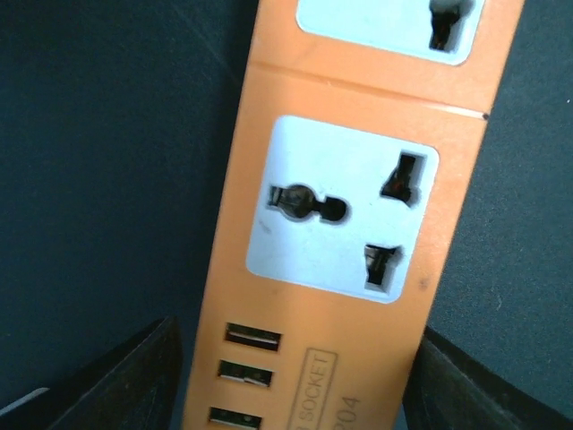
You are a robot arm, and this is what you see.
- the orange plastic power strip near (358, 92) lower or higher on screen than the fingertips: higher
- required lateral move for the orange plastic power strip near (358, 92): right
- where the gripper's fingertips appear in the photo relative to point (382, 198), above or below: below
